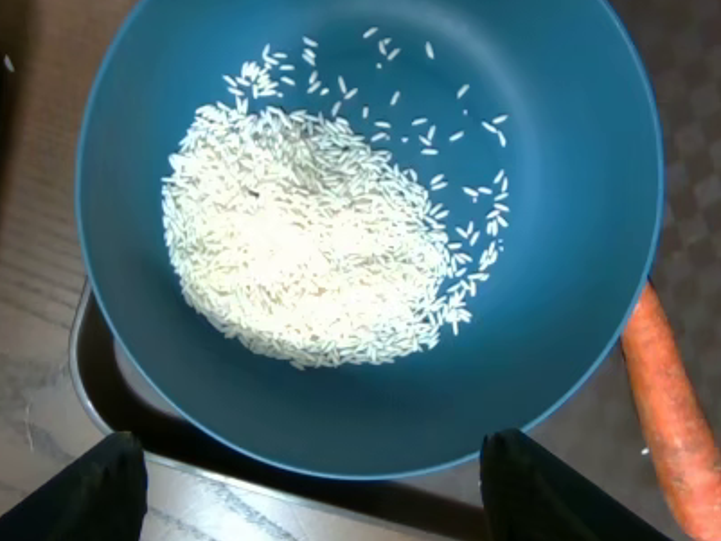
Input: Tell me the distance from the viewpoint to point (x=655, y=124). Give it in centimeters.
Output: That's 20.5 cm.
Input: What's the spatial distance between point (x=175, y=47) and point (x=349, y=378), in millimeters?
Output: That's roughly 147 mm.
